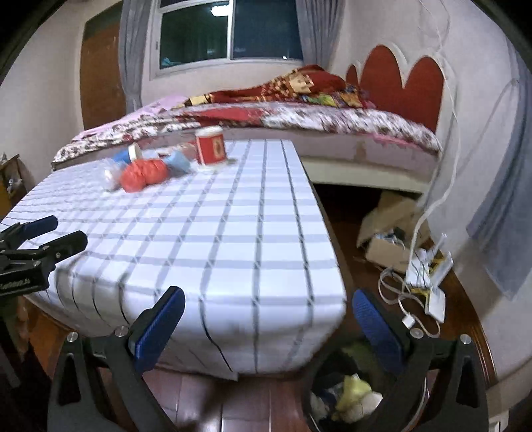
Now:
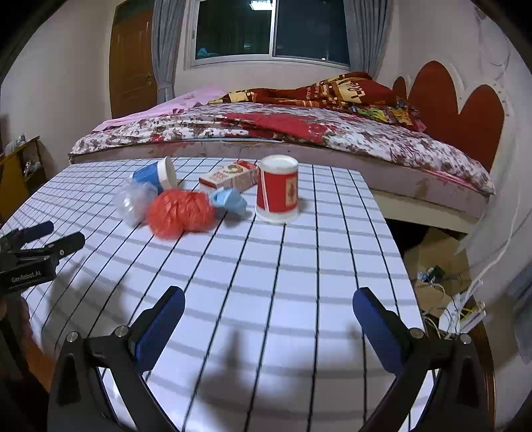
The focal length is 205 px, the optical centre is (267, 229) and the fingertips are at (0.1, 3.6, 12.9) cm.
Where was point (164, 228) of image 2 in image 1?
[132, 185]
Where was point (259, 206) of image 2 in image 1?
[198, 163]
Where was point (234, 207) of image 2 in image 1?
[179, 164]
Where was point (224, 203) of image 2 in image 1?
[170, 160]
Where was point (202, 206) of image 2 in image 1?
[158, 166]
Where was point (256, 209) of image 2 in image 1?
[197, 166]
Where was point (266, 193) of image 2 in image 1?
[201, 152]
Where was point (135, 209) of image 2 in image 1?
[113, 178]
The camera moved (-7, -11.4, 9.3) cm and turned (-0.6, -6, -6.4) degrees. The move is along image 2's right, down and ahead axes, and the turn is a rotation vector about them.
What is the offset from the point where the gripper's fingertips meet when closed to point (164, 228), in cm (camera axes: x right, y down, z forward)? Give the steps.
Same point in image 1: (132, 185)
Lens distortion: too large to triangulate
Estimated depth ≈ 25.4 cm
Right of the camera ≈ -14.2 cm
Down from the camera ≈ -0.1 cm
Offset = (right, down, depth) - fingertips = (-14.2, -0.1, 25.4) - (0.1, 3.6, 12.9) = (-14.3, -3.7, 12.5) cm
Would closing now pinch that exact spot? no
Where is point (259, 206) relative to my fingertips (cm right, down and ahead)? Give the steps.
Same point in image 1: (198, 163)
Lens distortion: too large to triangulate
Estimated depth ≈ 29.7 cm
Right of the camera ≈ -1.3 cm
Down from the camera ≈ -3.4 cm
Offset = (right, down, depth) - fingertips = (-1.3, -3.4, 29.7) - (0.1, 3.6, 12.9) = (-1.4, -7.0, 16.8) cm
Would closing now pinch that exact spot? no
